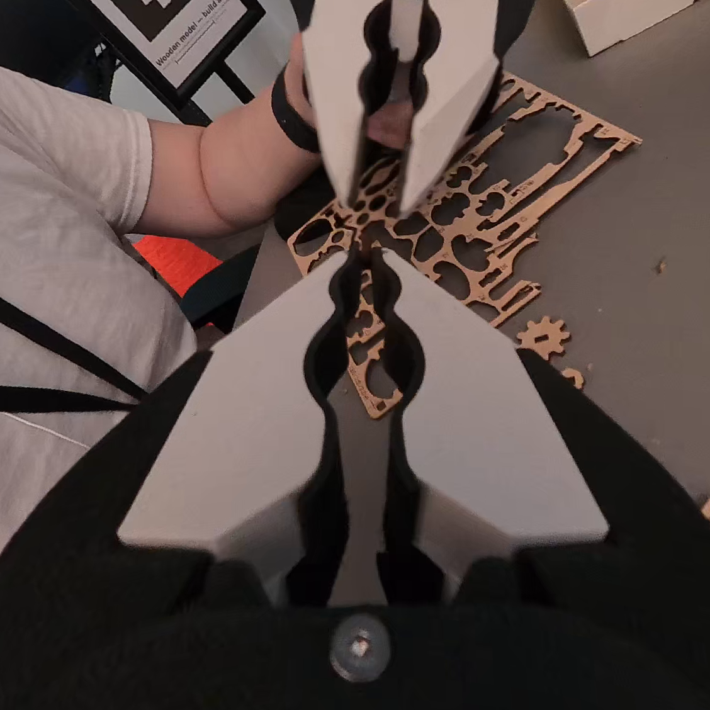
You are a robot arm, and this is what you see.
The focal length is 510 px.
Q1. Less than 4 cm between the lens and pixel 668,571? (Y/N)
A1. N

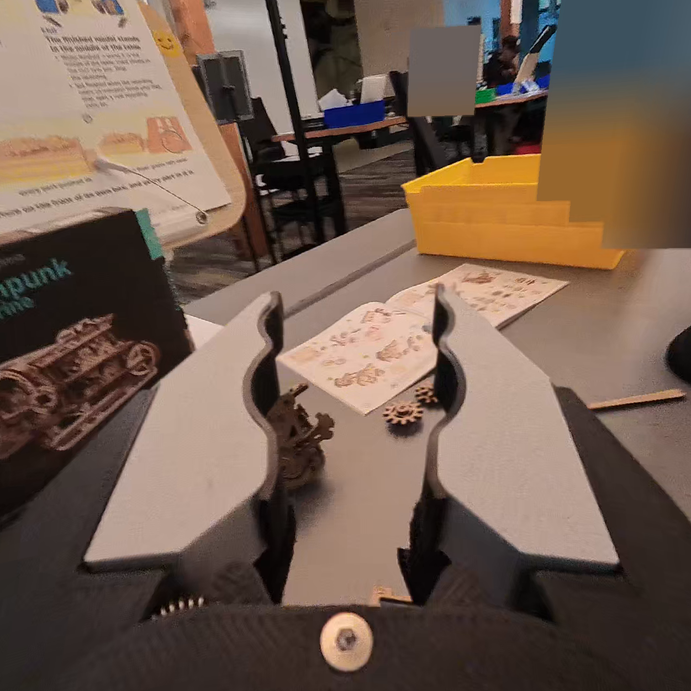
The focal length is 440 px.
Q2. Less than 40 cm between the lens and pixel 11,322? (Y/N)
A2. Y

